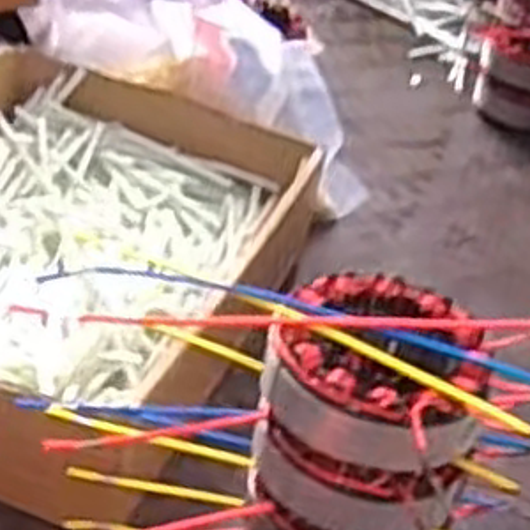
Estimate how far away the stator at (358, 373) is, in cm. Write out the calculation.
Endpoints: (261, 389), (489, 388)
Actual size ≈ 8.8 cm
Size in pixels = sqrt((489 - 261)^2 + (389 - 388)^2) = 228 px
Focal length ≈ 1170 px
Depth = focal length * actual size / size in pixels = 1170 * 8.8 / 228 = 45.2 cm
